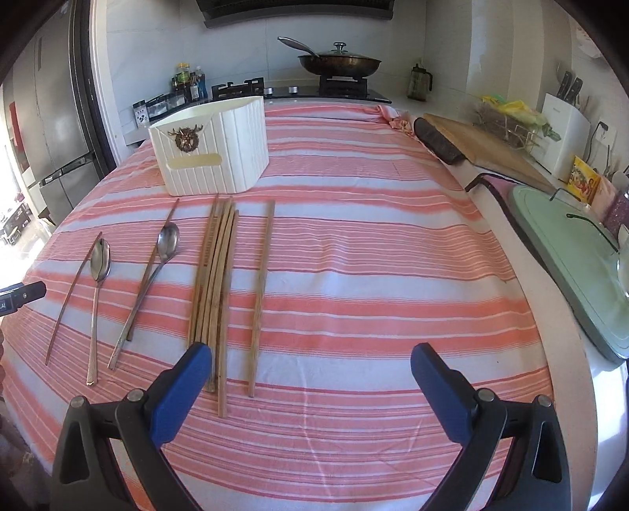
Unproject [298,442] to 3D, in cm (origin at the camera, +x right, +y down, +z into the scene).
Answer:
(-0.7, 11.1, 12.9)

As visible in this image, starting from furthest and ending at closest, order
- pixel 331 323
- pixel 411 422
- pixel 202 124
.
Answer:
1. pixel 202 124
2. pixel 331 323
3. pixel 411 422

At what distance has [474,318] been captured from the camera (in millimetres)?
183

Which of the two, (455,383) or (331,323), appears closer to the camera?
(455,383)

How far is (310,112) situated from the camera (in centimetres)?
57.4

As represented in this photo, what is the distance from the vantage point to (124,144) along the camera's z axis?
635mm

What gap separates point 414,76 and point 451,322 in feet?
3.830

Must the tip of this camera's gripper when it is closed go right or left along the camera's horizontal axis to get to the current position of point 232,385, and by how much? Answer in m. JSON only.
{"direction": "left", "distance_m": 0.057}

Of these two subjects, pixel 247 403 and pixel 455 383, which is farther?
pixel 247 403

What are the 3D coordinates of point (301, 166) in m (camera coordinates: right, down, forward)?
(-0.015, -0.172, 0.371)

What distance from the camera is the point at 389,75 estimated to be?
2.821 ft

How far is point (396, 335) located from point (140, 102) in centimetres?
109.7

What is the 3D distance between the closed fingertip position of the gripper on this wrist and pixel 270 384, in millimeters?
59

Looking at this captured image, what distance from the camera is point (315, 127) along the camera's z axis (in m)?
0.529

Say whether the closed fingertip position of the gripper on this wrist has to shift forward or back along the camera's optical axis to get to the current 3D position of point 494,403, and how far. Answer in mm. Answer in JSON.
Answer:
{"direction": "back", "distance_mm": 74}

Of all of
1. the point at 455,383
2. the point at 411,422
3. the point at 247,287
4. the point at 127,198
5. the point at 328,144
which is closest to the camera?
the point at 455,383

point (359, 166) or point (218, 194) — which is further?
point (359, 166)

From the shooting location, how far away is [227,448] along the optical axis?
122mm

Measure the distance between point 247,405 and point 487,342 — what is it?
0.668 ft

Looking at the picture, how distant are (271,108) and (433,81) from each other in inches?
30.19

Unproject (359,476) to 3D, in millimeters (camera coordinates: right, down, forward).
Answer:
(31, 131, 111)

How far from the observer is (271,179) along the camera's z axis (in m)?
0.347

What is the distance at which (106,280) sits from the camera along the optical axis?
220mm

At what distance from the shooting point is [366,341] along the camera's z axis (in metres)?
0.179

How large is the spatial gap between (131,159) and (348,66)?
2.556 ft

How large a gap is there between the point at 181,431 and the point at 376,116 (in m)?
0.758

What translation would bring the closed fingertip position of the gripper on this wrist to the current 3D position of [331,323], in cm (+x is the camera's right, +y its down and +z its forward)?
(1.6, 0.5, 6.1)
